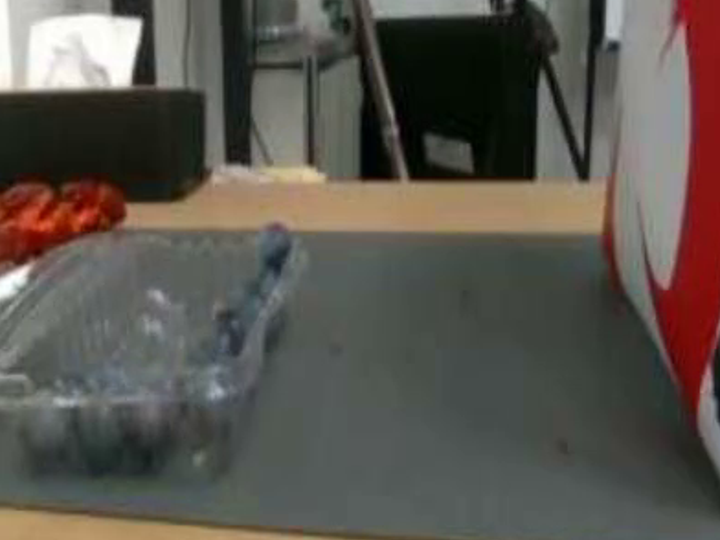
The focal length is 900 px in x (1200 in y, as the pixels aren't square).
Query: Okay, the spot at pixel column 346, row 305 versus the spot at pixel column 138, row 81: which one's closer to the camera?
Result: the spot at pixel column 346, row 305
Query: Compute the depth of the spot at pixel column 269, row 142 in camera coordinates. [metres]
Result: 1.932 m
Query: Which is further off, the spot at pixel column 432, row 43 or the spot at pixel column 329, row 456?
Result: the spot at pixel column 432, row 43
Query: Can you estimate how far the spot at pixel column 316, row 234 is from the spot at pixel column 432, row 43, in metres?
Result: 2.210 m
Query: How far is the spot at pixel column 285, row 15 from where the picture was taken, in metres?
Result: 2.044 m
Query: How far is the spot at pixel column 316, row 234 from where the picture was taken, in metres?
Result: 0.675 m
